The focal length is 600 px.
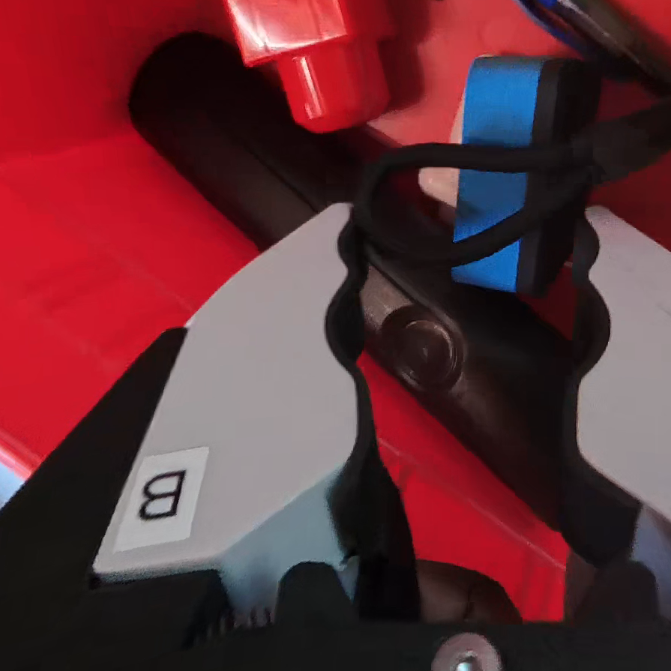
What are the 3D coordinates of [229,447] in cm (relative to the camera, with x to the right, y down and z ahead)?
(-1.1, 1.3, 8.0)

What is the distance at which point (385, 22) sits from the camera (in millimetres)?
151

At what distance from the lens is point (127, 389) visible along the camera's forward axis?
0.301ft

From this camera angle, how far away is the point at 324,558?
77 mm

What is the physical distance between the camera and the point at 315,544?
7.4 cm

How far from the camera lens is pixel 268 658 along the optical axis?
0.057m

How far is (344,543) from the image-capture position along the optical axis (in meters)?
0.078

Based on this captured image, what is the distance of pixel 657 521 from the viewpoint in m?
0.062

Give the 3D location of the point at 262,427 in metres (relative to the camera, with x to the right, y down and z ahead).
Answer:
(-0.008, 0.011, 0.082)

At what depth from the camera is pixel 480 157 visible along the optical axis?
11.2cm

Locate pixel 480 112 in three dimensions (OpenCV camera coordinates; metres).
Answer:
(0.030, -0.045, 0.114)

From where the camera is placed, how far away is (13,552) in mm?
75
